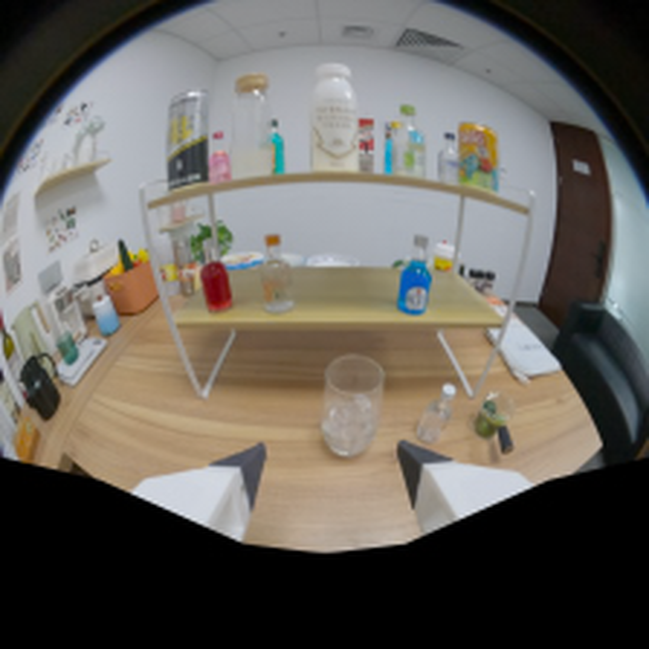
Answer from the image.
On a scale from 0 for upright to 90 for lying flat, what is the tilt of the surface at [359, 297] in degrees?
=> 89
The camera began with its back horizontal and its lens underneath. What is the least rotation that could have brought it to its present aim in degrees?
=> 58
